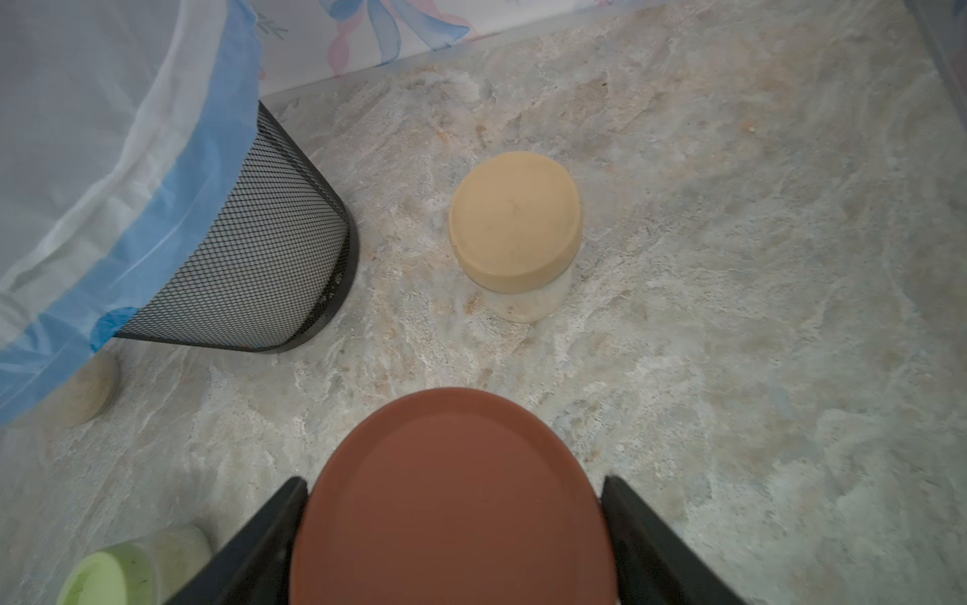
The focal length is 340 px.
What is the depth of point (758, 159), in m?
0.291
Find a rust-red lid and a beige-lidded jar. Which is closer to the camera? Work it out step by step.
Rust-red lid: pixel (455, 511), depth ~ 8.6 cm
Beige-lidded jar: pixel (515, 208), depth ~ 20.6 cm
Comparison: 8.6 < 20.6
Closer: rust-red lid
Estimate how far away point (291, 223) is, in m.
0.279
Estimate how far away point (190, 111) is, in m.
0.155
